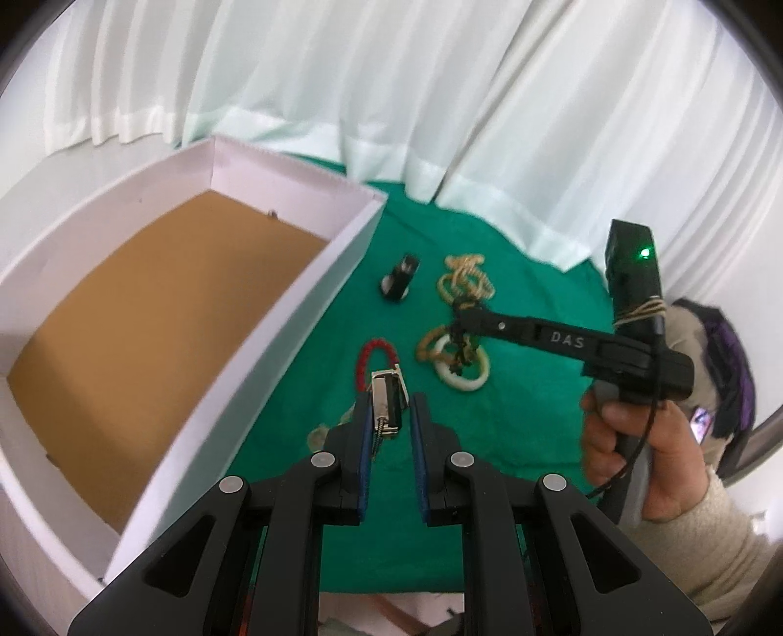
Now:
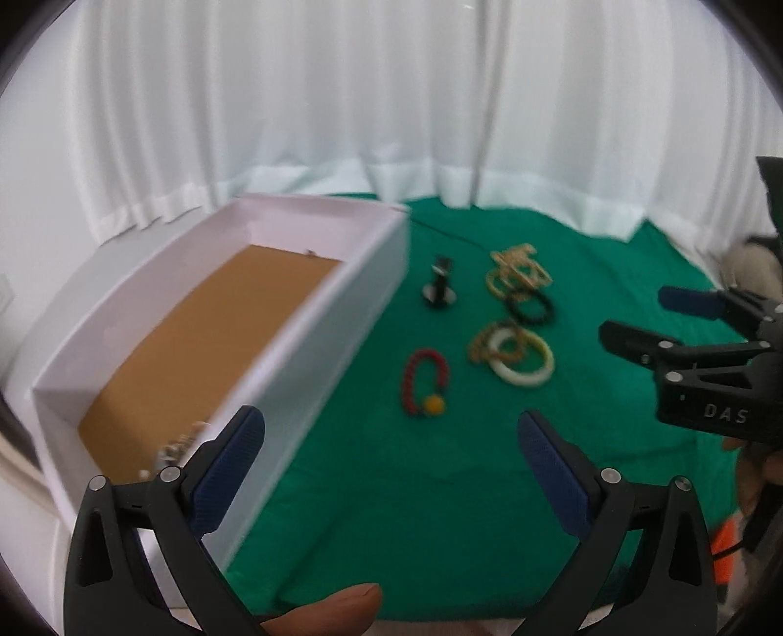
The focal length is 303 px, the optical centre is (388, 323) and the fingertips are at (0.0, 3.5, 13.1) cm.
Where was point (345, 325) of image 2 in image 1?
[314, 303]
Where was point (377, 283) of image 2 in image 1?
[345, 265]
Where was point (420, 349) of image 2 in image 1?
[374, 337]
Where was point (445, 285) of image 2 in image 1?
[407, 283]
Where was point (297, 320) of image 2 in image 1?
[283, 299]
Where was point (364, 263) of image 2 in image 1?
[343, 248]
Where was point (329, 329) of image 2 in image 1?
[304, 307]
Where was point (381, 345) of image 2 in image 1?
[337, 327]
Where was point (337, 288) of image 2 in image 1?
[320, 271]
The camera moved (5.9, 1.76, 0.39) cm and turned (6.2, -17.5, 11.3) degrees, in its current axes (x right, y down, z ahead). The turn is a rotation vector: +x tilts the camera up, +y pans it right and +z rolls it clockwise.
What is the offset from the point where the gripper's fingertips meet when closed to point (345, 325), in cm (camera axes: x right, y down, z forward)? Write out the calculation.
Same point in image 1: (314, 303)
Lens distortion: small
Corrected for the turn = (314, 303) rotated by (-6.2, 17.5, -11.3) degrees = (408, 341)
Disparity in x = 408 − 345 = 63 px
Pixels from centre = 408 − 388 = 20 px
Depth = (focal length × move right − pixels from centre × move ahead) / disparity = (303 × 5.9 − 20 × 0.39) / 63 = (1787.7 − 7.8) / 63 = 1779.9 / 63 = 28.3 cm
Right of the camera = (x − centre x) × depth / focal length = (345 − 388) × 28.3 / 303 = -4.0 cm
Down from the camera = (y − centre y) × depth / focal length = (325 − 323) × 28.3 / 303 = 0.2 cm
From the fingertips = (right, down, depth) − fingertips = (-4.0, 0.2, 28.3) − (0.0, 3.5, 13.1) = (-4.0, -3.3, 15.2) cm
Between the fingers? no
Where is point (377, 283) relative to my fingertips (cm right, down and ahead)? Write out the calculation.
Same point in image 1: (345, 265)
Lens distortion: small
Corrected for the turn = (345, 265) rotated by (-6.2, 17.5, -11.3) degrees = (430, 299)
Disparity in x = 430 − 377 = 53 px
Pixels from centre = 430 − 388 = 42 px
Depth = (focal length × move right − pixels from centre × move ahead) / disparity = (303 × 5.9 − 42 × 0.39) / 53 = (1787.7 − 16.38) / 53 = 1771.32 / 53 = 33.4 cm
Right of the camera = (x − centre x) × depth / focal length = (377 − 388) × 33.4 / 303 = -1.2 cm
Down from the camera = (y − centre y) × depth / focal length = (283 − 323) × 33.4 / 303 = -4.4 cm
From the fingertips = (right, down, depth) − fingertips = (-1.2, -4.4, 33.4) − (0.0, 3.5, 13.1) = (-1.2, -7.9, 20.3) cm
Between the fingers? no
